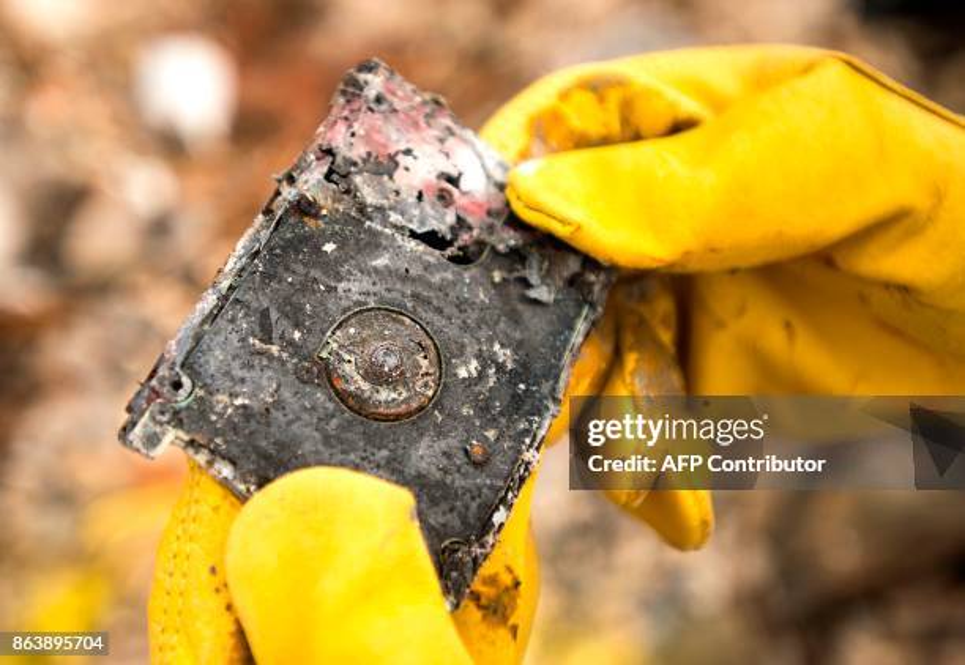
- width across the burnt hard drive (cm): 8
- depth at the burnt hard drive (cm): 31
